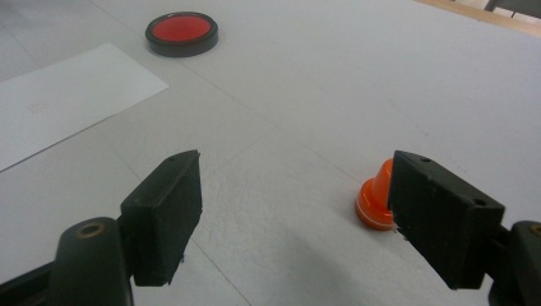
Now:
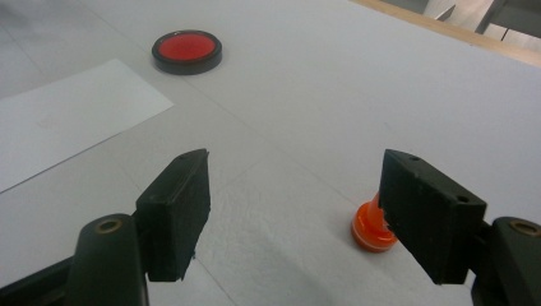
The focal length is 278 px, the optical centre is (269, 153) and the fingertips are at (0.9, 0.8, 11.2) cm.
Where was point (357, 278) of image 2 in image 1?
[363, 257]
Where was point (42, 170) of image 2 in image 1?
[32, 153]
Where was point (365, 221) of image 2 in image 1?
[370, 197]
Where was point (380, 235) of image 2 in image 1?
[386, 211]
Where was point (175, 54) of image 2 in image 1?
[169, 35]
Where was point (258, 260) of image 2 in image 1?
[257, 240]
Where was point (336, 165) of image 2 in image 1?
[338, 143]
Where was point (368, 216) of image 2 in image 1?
[372, 192]
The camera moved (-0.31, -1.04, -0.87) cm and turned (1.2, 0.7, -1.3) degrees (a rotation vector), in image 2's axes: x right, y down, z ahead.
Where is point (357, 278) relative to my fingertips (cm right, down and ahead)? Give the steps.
In image 1: (363, 257)
Lens distortion: small
Without the rotation = (363, 257) rotated by (-1.2, -0.7, 1.3) degrees = (358, 265)
Shift in y = 265 - 278 = -13 px
Pixels from centre = 265 - 153 = 112 px
Depth = (focal length × move down - pixels from centre × move ahead) / shift = (278 × (-1.04) - 112 × (-0.87)) / (-13) = (-289.12 - (-97.44)) / (-13) = -191.68 / (-13) = 14.7 cm
Right of the camera = (x - centre x) × depth / focal length = (357 - 269) × 14.7 / 278 = 4.7 cm
Down from the camera = (y - centre y) × depth / focal length = (278 - 153) × 14.7 / 278 = 6.6 cm
Offset = (right, down, depth) - fingertips = (4.7, 6.6, 14.7) - (0.9, 0.8, 11.2) = (3.8, 5.8, 3.5) cm
Between the fingers? no
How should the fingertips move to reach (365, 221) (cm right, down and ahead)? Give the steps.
In image 1: (370, 197)
Lens distortion: small
Without the rotation = (370, 197) rotated by (-1.2, -0.7, 1.3) degrees = (365, 205)
Shift in y = 205 - 221 = -16 px
Pixels from centre = 205 - 153 = 52 px
Depth = (focal length × move down - pixels from centre × move ahead) / shift = (278 × (-1.04) - 52 × (-0.87)) / (-16) = (-289.12 - (-45.24)) / (-16) = -243.88 / (-16) = 15.2 cm
Right of the camera = (x - centre x) × depth / focal length = (365 - 269) × 15.2 / 278 = 5.2 cm
Down from the camera = (y - centre y) × depth / focal length = (221 - 153) × 15.2 / 278 = 3.7 cm
Offset = (right, down, depth) - fingertips = (5.2, 3.7, 15.2) - (0.9, 0.8, 11.2) = (4.3, 2.9, 4.0) cm
Between the fingers? no
